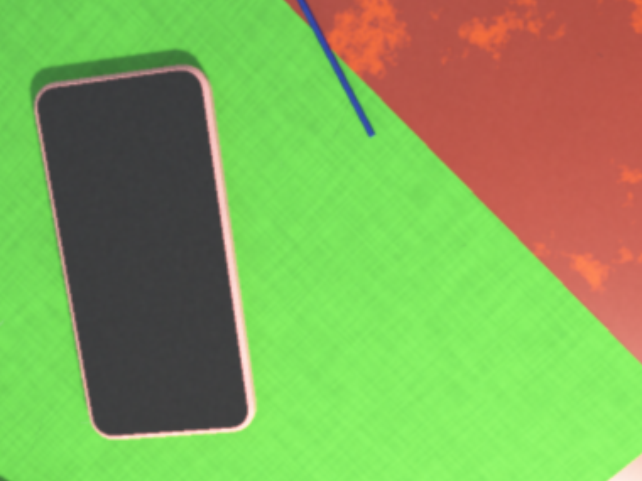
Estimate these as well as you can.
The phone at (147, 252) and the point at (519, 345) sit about 6 inches from each other.
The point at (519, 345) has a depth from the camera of 13 inches.
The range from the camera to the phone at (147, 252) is 13 inches.
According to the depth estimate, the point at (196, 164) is 13 inches from the camera.
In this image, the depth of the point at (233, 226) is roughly 13 inches.
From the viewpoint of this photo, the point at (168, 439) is 14 inches away.
